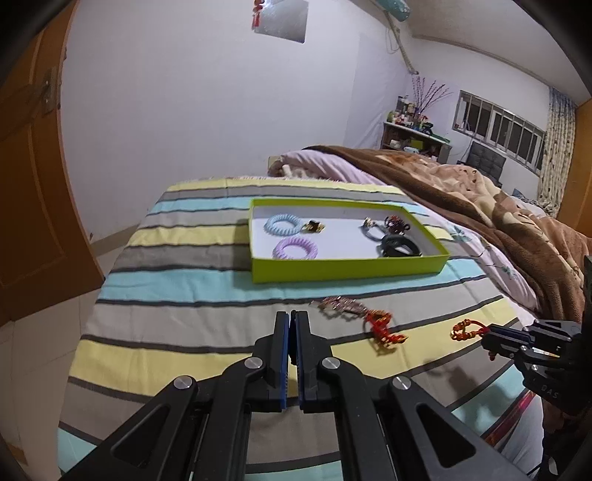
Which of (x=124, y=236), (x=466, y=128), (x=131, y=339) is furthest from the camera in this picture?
(x=466, y=128)

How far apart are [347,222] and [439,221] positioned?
368 mm

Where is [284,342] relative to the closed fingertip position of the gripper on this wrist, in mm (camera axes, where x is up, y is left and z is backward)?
(-2, 4, 36)

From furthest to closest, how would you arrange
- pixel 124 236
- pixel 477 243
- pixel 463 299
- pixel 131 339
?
pixel 124 236 → pixel 477 243 → pixel 463 299 → pixel 131 339

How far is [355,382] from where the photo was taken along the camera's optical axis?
0.223 feet

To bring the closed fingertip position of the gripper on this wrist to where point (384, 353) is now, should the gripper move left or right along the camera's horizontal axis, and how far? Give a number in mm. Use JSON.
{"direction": "right", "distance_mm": 86}

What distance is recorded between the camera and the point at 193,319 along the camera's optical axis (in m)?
0.198

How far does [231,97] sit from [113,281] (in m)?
1.266

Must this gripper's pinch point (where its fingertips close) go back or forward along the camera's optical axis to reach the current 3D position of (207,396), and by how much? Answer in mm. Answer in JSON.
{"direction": "back", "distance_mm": 69}

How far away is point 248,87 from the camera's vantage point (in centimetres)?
105.1

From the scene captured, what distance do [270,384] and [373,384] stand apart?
3.7 centimetres

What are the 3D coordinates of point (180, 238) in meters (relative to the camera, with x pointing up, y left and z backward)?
(0.029, 0.161, -0.293)

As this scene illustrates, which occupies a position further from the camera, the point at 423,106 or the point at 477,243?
the point at 423,106

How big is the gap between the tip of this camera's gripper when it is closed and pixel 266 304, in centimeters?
9.9

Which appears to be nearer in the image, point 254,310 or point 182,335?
point 182,335

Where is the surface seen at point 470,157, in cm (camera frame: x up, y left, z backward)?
(109.1, -191.1, -172.2)

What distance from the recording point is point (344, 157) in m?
0.767

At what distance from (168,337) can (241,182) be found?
379 mm

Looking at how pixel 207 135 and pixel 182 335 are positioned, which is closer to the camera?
pixel 182 335

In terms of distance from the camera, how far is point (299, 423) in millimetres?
135

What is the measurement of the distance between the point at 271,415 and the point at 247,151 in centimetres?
145.6

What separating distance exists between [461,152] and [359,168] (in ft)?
7.120

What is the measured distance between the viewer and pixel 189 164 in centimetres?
112.8

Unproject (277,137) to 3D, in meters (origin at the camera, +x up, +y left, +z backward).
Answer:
(0.828, 0.111, -1.396)

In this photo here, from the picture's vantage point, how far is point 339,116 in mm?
1624

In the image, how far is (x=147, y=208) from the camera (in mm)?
1091

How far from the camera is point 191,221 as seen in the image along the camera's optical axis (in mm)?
332
